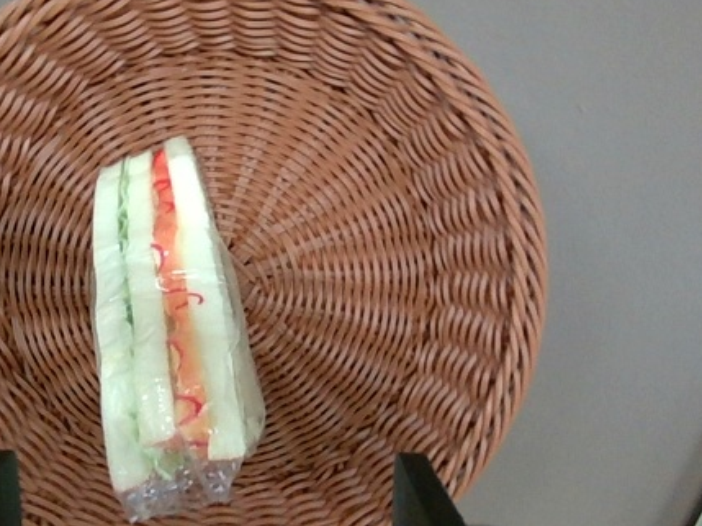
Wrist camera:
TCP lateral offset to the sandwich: left: 0.02 metres
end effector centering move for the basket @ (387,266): right: 0.08 metres / up: 0.02 metres
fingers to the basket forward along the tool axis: 0.16 metres
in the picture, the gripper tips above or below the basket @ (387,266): below
